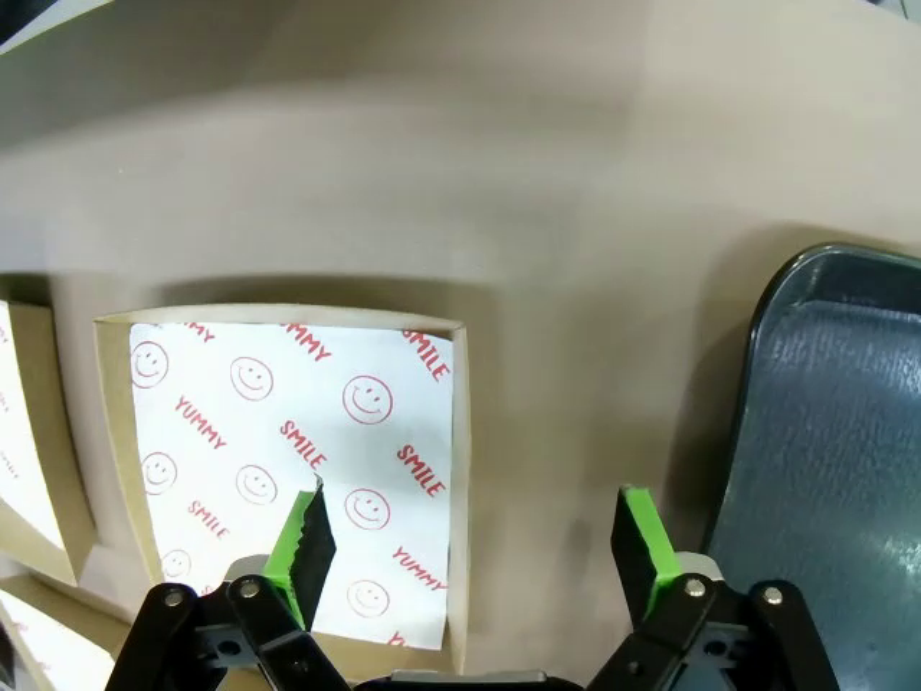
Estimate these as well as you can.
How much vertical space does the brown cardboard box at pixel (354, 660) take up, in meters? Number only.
0.018

